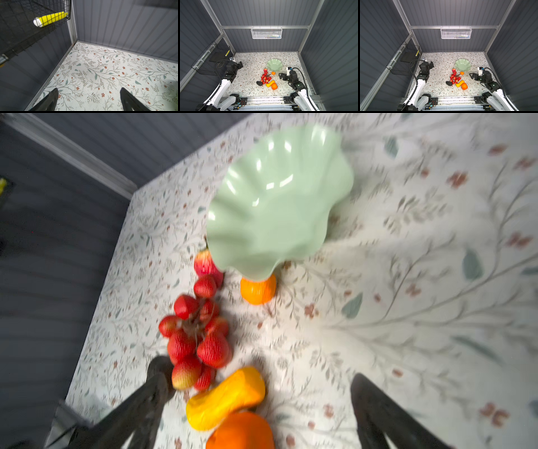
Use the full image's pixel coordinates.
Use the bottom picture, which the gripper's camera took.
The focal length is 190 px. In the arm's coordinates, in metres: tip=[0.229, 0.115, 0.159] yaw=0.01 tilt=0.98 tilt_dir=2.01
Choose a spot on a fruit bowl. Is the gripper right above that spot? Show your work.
Fruit bowl: at (276, 200)
Spot straight below the gripper: (329, 369)
Offset right in the picture ≈ -0.051 m
Offset up in the picture ≈ 0.252 m
Picture right, in the arm's axes = (cos(yaw), sin(yaw)) = (cos(0.01), sin(0.01)) = (1.000, 0.010)
Picture up, in the arm's axes = (-sin(yaw), cos(yaw)) = (-0.010, 1.000)
Move = offset right * picture right + offset up * picture up = -0.051 * (1.000, 0.010) + 0.252 * (-0.010, 1.000) = (-0.054, 0.251) m
Target = tip + move = (0.229, 0.115) + (-0.054, 0.251) = (0.175, 0.366) m
Length of the move = sqrt((-0.054)^2 + 0.251^2) = 0.257 m
Lined up (within 0.02 m)? 0.257 >= 0.02, so no
